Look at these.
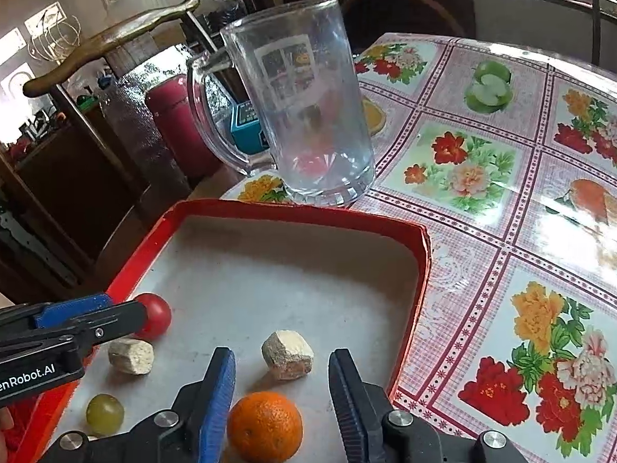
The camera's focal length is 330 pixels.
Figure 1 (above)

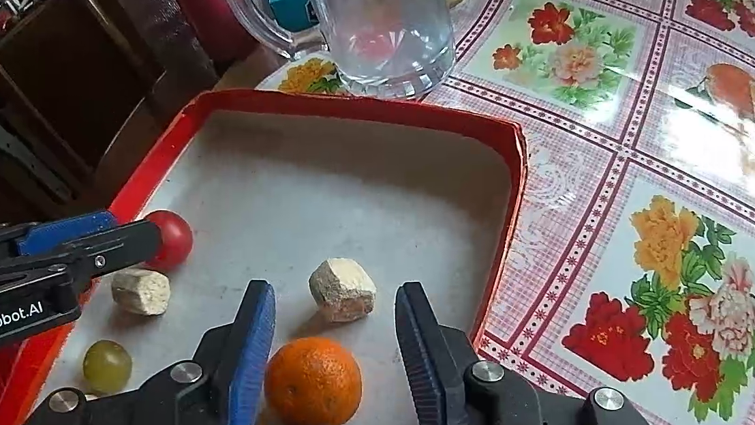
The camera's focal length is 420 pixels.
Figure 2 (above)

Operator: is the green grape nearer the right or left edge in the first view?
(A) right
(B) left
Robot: B
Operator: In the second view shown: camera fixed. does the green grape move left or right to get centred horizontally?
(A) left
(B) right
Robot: B
